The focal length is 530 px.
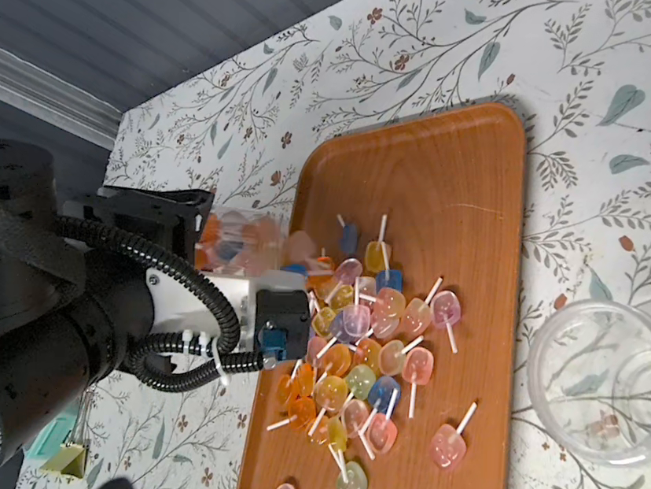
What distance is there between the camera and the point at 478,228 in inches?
13.75

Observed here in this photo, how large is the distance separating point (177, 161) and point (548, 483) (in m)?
0.55

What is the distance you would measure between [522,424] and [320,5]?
0.46 metres

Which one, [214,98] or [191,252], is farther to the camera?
[214,98]

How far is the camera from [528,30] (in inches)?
14.49

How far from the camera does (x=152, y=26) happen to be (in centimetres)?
66.4

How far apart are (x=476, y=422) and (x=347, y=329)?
0.12 metres

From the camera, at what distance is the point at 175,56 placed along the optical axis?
0.71 meters

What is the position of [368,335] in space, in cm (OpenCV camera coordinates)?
(3.4, 6.1, 38.7)

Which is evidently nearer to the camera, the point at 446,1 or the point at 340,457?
the point at 340,457

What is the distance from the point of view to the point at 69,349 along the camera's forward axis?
0.855ft

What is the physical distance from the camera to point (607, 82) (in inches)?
12.32

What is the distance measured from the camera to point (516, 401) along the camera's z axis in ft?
1.00

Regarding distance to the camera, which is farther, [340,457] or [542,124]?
[340,457]

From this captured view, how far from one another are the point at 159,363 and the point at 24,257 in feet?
0.41

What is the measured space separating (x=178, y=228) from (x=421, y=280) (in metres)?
0.17

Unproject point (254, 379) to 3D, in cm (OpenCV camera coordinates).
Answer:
(-5.7, 10.7, 48.0)

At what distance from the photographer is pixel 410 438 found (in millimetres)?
346

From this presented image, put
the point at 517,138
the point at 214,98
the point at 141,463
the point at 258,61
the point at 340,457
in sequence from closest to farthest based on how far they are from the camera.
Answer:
the point at 517,138 → the point at 340,457 → the point at 141,463 → the point at 258,61 → the point at 214,98

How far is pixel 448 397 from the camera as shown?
33.4 cm

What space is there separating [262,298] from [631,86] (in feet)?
0.83

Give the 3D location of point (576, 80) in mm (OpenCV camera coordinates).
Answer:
(170, -103, 329)

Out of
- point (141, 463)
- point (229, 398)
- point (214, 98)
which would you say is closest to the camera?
point (229, 398)
